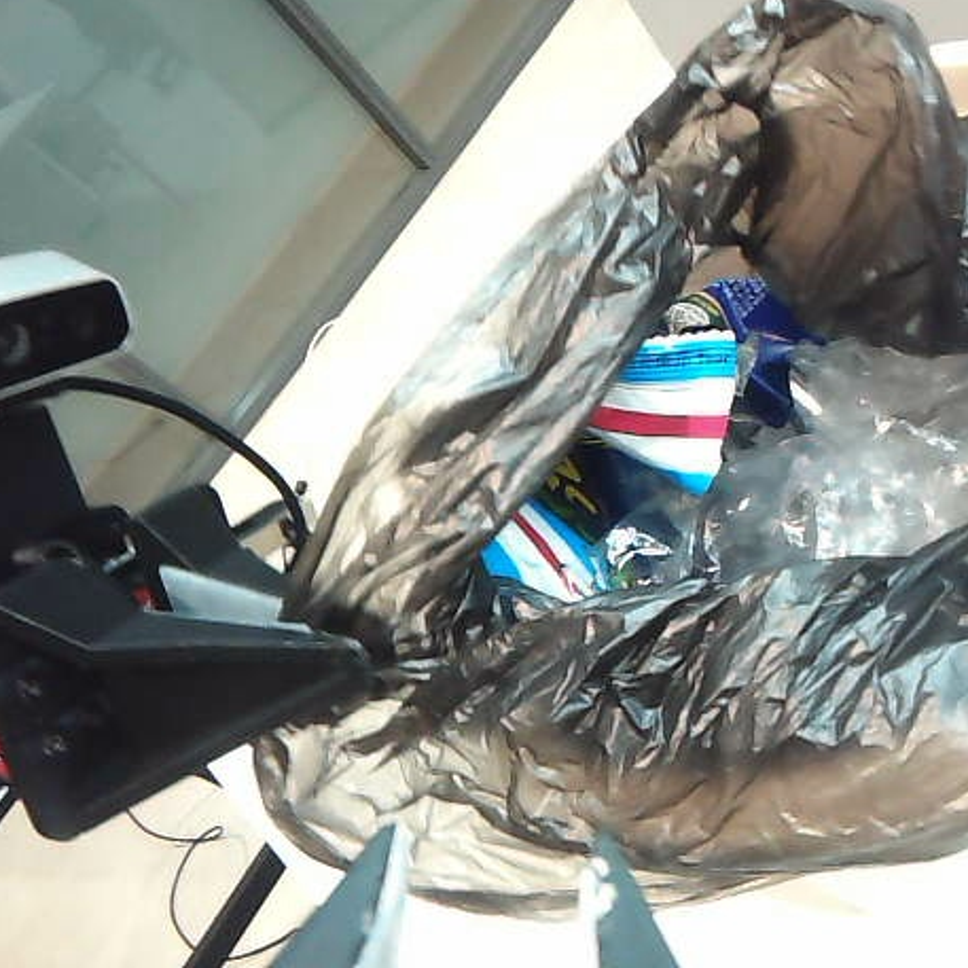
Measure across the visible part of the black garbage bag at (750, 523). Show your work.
True size ≈ 17.3 cm
Opposite edges: (750, 5), (750, 884)
Apparent size = 884 - 5 = 879 px
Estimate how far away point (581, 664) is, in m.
0.195
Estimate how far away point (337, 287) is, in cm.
303.2
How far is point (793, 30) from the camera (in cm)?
19.1
